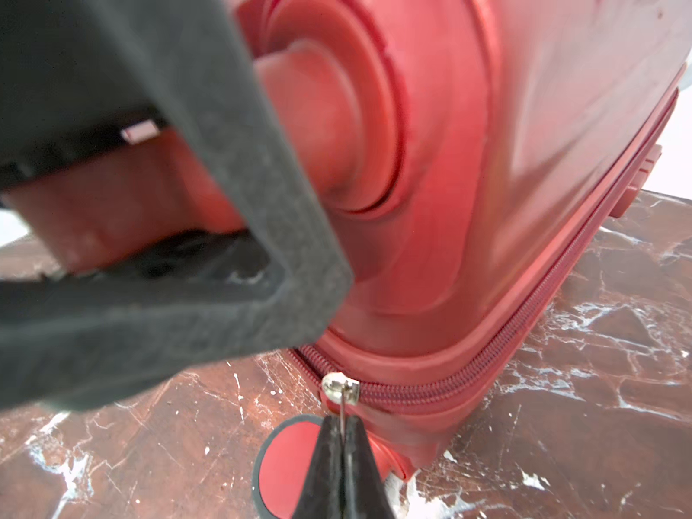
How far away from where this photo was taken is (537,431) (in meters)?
0.21

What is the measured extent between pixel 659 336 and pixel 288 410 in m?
0.31

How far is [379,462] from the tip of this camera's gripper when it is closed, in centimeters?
6.9

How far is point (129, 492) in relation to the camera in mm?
203

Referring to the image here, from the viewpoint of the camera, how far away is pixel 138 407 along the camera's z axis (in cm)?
24.5

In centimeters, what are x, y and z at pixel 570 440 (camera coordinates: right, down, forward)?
(15.3, 11.5, 20.2)

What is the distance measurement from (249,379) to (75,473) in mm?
136

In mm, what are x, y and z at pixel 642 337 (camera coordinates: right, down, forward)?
(248, 60, 249)

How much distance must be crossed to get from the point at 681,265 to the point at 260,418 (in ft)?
1.39

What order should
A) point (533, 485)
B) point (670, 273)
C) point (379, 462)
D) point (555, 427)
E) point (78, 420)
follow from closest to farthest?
1. point (379, 462)
2. point (533, 485)
3. point (555, 427)
4. point (78, 420)
5. point (670, 273)

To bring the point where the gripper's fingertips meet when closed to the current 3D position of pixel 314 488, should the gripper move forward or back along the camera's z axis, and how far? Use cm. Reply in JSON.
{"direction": "back", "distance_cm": 3.1}

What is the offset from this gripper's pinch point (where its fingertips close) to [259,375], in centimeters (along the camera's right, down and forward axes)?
(-7.5, 4.4, 16.0)

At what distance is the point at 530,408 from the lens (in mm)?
217

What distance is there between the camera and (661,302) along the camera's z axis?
0.886 ft

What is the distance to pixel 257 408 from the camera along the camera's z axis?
0.23 m

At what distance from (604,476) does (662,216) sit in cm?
31.8

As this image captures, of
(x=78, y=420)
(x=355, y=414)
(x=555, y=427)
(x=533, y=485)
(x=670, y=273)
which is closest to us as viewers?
(x=355, y=414)

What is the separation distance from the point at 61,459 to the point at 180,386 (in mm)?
92

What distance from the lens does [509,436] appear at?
0.21 metres

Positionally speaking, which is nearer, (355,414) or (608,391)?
(355,414)

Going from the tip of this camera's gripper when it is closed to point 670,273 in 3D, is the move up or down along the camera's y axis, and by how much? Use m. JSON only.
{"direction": "up", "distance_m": 0.039}

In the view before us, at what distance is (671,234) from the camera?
0.33 meters

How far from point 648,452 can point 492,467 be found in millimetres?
101

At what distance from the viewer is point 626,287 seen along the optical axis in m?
0.28

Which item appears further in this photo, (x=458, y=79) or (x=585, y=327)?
(x=585, y=327)

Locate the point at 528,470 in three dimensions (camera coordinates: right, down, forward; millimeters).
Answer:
(119, 128, 191)

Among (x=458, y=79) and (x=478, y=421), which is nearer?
(x=458, y=79)
